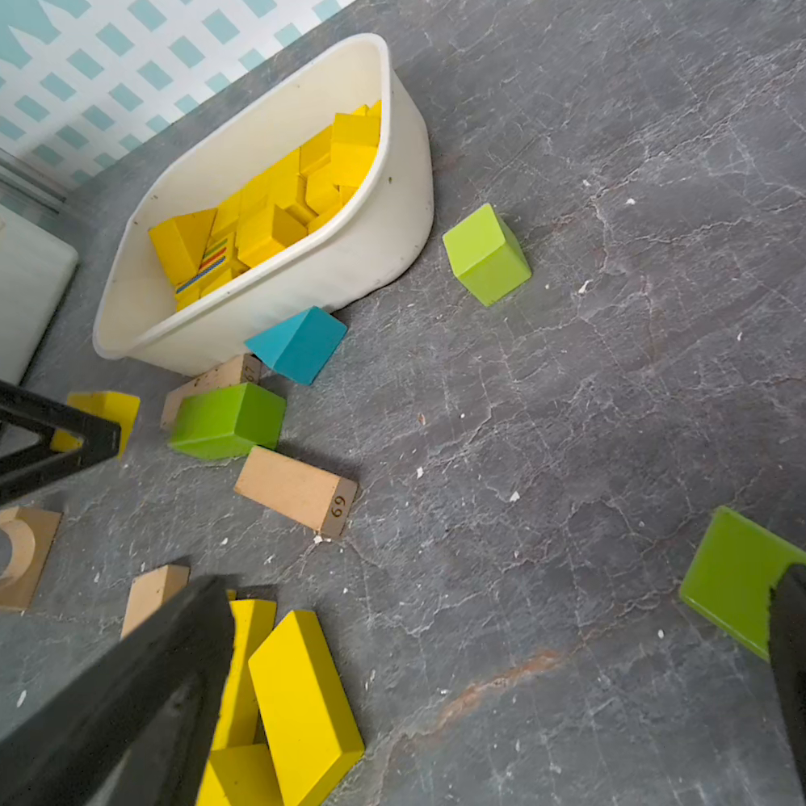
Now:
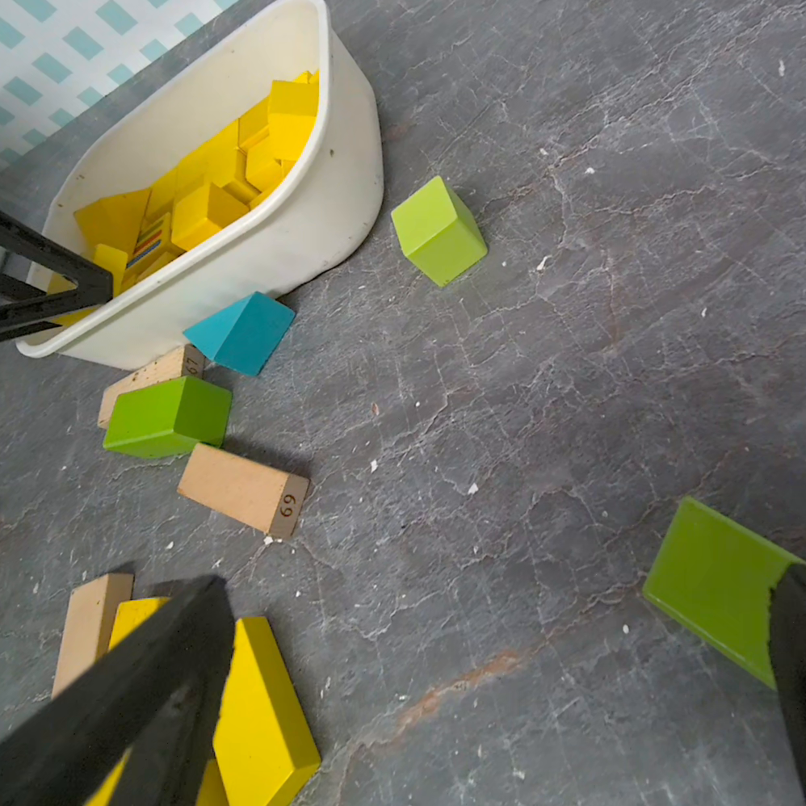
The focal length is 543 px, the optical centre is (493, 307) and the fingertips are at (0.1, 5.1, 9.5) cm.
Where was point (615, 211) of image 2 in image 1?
[655, 240]
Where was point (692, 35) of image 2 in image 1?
[730, 77]
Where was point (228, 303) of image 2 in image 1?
[289, 315]
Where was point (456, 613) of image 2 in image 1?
[497, 613]
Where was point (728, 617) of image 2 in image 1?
[760, 619]
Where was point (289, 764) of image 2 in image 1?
[336, 748]
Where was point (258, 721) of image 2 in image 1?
[308, 708]
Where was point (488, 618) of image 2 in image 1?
[527, 619]
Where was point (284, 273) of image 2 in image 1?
[341, 289]
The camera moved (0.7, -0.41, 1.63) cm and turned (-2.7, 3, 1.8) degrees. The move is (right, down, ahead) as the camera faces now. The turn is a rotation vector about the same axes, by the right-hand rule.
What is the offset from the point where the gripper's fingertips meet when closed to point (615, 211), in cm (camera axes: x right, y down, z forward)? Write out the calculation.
Match in image 1: (655, 240)
Lens distortion: small
Without the rotation = (655, 240) rotated by (2.7, -3, -1.8) degrees = (623, 210)
Parallax in x = 623 − 615 = 8 px, too small to triangulate
Estimated depth ≈ 23.8 cm
Right of the camera ≈ 5.4 cm
Down from the camera ≈ -3.9 cm
Offset = (right, down, depth) − fingertips = (5.4, -3.9, 23.8) − (0.1, 5.1, 9.5) = (5.3, -9.0, 14.3) cm
Would closing now pinch that exact spot? no
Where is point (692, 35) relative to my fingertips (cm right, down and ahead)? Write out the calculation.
Match in image 1: (730, 77)
Lens distortion: small, but non-square pixels can throw off triangulation
Estimated depth ≈ 25.7 cm
Right of the camera ≈ 9.4 cm
Down from the camera ≈ -12.0 cm
Offset = (right, down, depth) − fingertips = (9.4, -12.0, 25.7) − (0.1, 5.1, 9.5) = (9.3, -17.1, 16.2) cm
Would closing now pinch that exact spot? no
